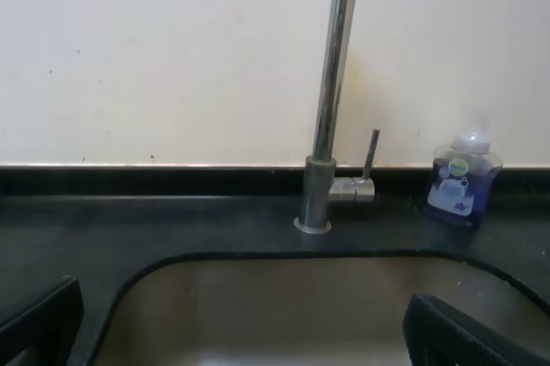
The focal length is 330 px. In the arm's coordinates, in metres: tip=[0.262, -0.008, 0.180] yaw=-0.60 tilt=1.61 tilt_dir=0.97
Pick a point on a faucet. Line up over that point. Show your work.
Faucet: pixel (328, 112)
Spot straight below the gripper: below the picture
Offset right in the picture ≈ 0.089 m
Offset up in the picture ≈ 0.296 m
Picture right, in the arm's axes = (cos(yaw), sin(yaw)) = (cos(-0.60), sin(-0.60)) = (0.825, -0.565)
Picture up, in the arm's axes = (-sin(yaw), cos(yaw)) = (0.565, 0.825)
Move = offset right × picture right + offset up × picture up = 0.089 × (0.825, -0.565) + 0.296 × (0.565, 0.825) = (0.241, 0.194) m
New position = tip + move = (0.262, -0.008) + (0.241, 0.194) = (0.503, 0.186) m
Distance to move = √(0.241² + 0.194²) = 0.309 m
Lined up before moving (within 0.02 m)? 0.309 ≥ 0.02, so no
